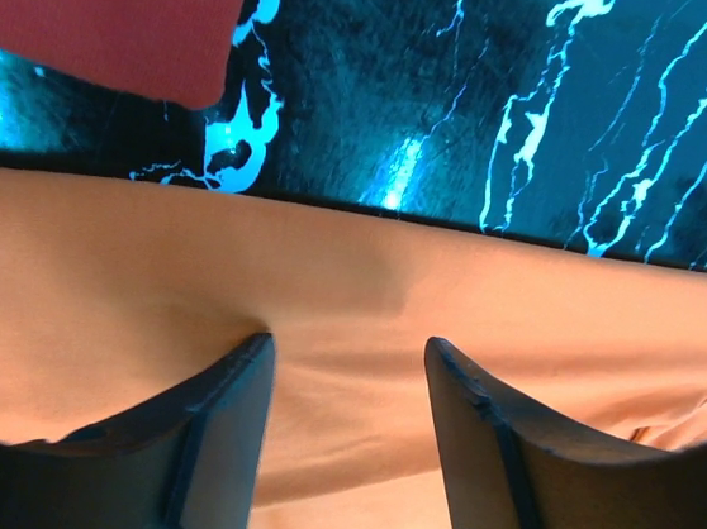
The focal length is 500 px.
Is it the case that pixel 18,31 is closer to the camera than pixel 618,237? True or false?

true

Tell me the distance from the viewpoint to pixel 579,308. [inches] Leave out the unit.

8.1

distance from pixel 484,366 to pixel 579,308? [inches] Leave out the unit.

1.9

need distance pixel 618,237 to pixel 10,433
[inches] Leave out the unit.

8.6

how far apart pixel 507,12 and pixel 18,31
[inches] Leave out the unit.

4.4

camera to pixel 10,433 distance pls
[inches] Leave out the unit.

5.1

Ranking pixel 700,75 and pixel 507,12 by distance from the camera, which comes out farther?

pixel 700,75

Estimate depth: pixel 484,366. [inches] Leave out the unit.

7.7

